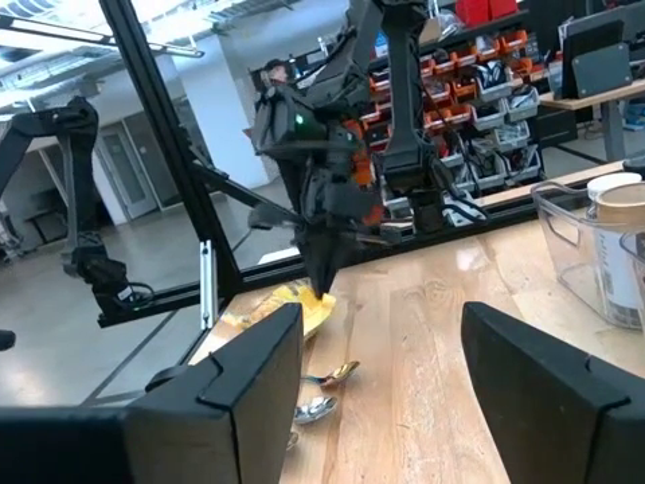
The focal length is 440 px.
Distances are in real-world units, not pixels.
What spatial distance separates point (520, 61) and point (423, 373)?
203.4cm

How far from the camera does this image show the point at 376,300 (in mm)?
579

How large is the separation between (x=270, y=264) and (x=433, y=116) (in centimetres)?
164.0

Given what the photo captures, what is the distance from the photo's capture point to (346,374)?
42.8 cm

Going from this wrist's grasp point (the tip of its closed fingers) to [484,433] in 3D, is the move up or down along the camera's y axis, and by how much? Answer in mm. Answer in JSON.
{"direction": "down", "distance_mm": 125}

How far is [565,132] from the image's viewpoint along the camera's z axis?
3.269 metres

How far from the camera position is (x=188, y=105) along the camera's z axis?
5057 mm

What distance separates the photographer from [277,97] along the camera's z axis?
47.3 centimetres

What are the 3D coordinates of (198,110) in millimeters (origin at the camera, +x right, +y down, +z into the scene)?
(-1436, -1518, 5074)

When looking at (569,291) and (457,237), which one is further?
(457,237)

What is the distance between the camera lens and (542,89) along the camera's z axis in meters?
2.163

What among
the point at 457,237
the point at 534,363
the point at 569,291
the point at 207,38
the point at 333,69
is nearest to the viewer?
the point at 534,363

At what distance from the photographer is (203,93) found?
5.029m

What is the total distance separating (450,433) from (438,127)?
2.010m

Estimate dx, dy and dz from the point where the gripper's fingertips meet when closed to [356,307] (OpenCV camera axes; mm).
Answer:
(31, 68, 468)

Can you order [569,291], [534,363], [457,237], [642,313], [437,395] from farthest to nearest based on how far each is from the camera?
[457,237]
[569,291]
[437,395]
[642,313]
[534,363]

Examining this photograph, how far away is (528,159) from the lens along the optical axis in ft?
6.862

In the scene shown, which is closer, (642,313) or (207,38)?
(642,313)

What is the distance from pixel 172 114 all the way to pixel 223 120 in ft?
15.278

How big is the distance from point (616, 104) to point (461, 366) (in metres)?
2.419

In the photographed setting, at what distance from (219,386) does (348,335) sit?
463 mm

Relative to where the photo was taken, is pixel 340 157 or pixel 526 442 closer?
pixel 526 442

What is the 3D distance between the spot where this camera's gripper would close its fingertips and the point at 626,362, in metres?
0.329

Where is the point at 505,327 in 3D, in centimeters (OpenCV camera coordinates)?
(3.7, 1.7, 8.6)

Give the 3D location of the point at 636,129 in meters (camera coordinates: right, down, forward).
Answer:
(1.986, -0.711, 2.644)

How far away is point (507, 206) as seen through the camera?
2.297 ft

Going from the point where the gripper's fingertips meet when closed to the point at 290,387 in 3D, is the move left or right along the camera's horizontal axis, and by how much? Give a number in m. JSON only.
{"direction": "left", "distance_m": 0.021}
